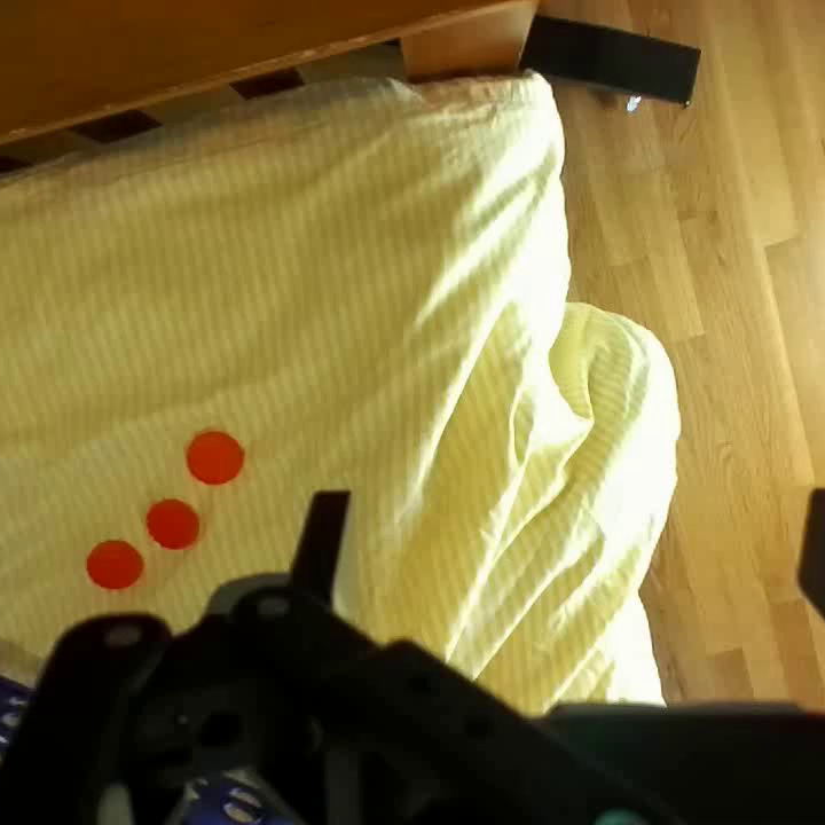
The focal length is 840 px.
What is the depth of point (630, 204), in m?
1.27
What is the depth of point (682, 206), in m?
1.27
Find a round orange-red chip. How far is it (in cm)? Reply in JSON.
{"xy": [114, 563], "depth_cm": 51.6}
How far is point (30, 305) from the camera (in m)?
0.49
